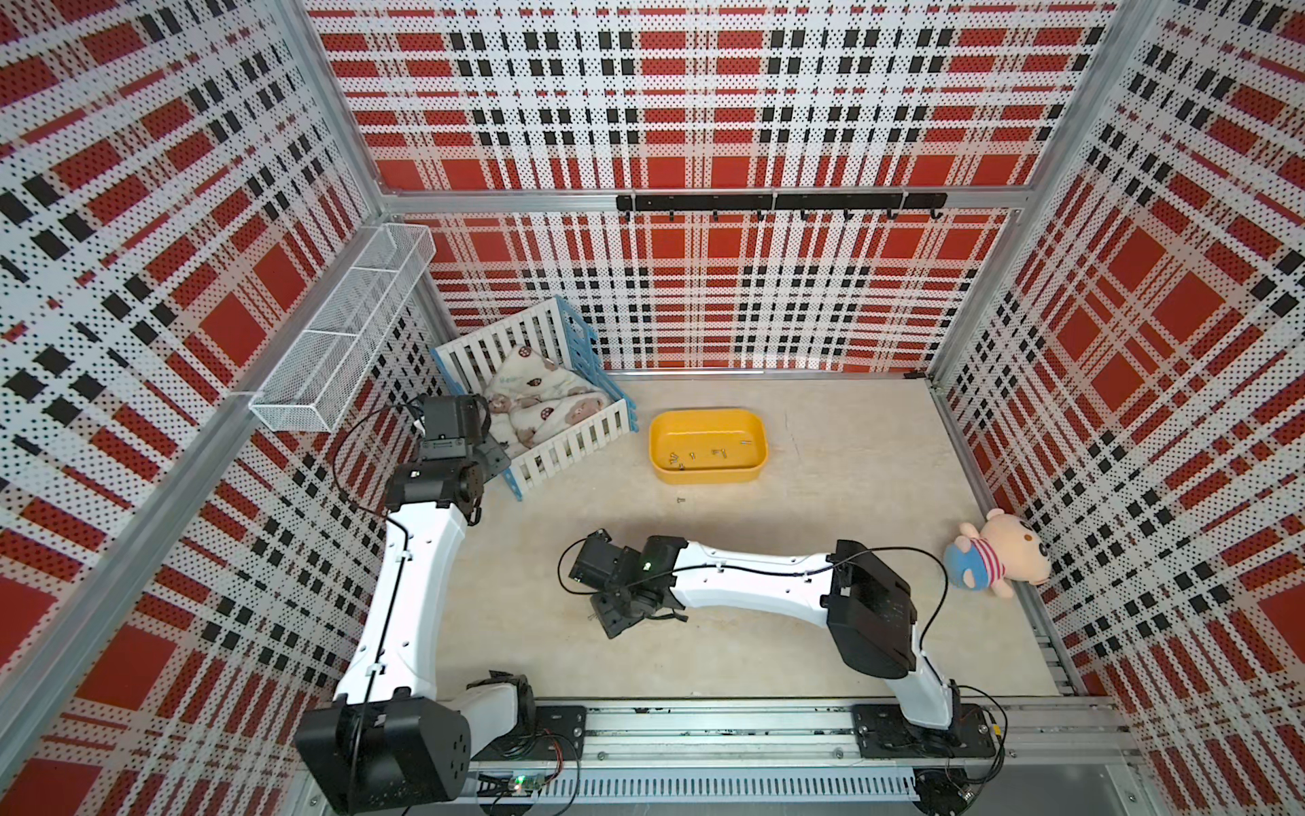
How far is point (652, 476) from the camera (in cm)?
104.3
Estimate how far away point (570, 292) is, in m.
1.115
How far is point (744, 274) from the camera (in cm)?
108.0
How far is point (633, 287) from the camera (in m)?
1.100
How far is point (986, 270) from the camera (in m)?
1.038
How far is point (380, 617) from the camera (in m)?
0.424
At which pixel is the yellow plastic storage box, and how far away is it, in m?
(688, 446), 1.089 m
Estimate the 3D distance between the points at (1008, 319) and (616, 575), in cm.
93.3
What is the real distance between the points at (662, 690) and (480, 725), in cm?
31.6
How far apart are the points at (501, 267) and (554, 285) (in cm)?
11.3
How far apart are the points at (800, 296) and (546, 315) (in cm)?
57.6
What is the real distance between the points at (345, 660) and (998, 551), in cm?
112.4
